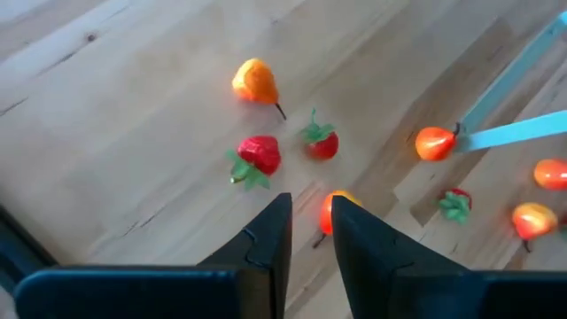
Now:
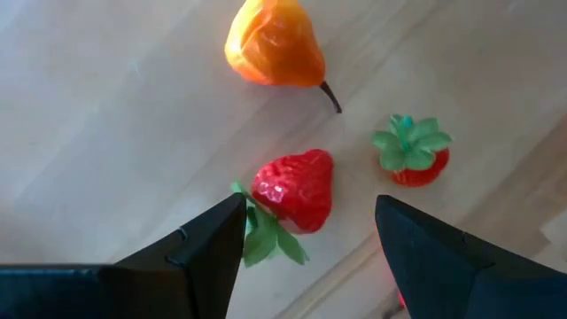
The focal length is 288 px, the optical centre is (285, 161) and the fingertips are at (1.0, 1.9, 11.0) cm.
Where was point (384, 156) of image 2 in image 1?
[305, 138]
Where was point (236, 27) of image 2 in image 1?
[241, 71]
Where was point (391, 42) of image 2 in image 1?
[311, 88]
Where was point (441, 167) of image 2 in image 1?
[335, 147]
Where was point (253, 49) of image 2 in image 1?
[248, 81]
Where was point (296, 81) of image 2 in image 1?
[265, 98]
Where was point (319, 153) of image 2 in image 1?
[274, 139]
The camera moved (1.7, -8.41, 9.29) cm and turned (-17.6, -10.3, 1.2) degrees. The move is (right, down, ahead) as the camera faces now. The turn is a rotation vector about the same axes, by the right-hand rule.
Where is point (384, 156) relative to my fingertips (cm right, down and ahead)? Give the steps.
Same point in image 1: (305, 138)
Lens distortion: small
Corrected for the turn = (305, 138) rotated by (17.6, 10.3, -1.2) degrees = (361, 40)
Parallax in y = 40 - 156 = -116 px
Pixels from centre = 40 - 161 = -121 px
Depth = (focal length × move down - pixels from centre × move ahead) / parallax = (288 × (-8.41) - (-121) × 9.29) / (-116) = (-2422.08 - (-1124.09)) / (-116) = -1297.99 / (-116) = 11.2 cm
Right of the camera = (x - centre x) × depth / focal length = (384 - 285) × 11.2 / 288 = 3.8 cm
Down from the camera = (y - centre y) × depth / focal length = (156 - 161) × 11.2 / 288 = -0.2 cm
Offset = (right, down, depth) - fingertips = (3.8, -0.2, 11.2) - (1.0, 1.9, 11.0) = (2.8, -2.1, 0.2) cm
Between the fingers? no
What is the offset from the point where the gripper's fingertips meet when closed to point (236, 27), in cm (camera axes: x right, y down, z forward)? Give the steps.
Same point in image 1: (241, 71)
Lens distortion: small
Corrected for the turn = (241, 71) rotated by (17.6, 10.3, -1.2) degrees = (287, -38)
Parallax in y = -38 - 27 = -65 px
Pixels from centre = -38 - 161 = -199 px
Depth = (focal length × move down - pixels from centre × move ahead) / parallax = (288 × (-8.41) - (-199) × 9.29) / (-65) = (-2422.08 - (-1848.71)) / (-65) = -573.37 / (-65) = 8.8 cm
Right of the camera = (x - centre x) × depth / focal length = (236 - 285) × 8.8 / 288 = -1.5 cm
Down from the camera = (y - centre y) × depth / focal length = (27 - 161) × 8.8 / 288 = -4.1 cm
Offset = (right, down, depth) - fingertips = (-1.5, -4.1, 8.8) - (1.0, 1.9, 11.0) = (-2.5, -6.0, -2.2) cm
Between the fingers? no
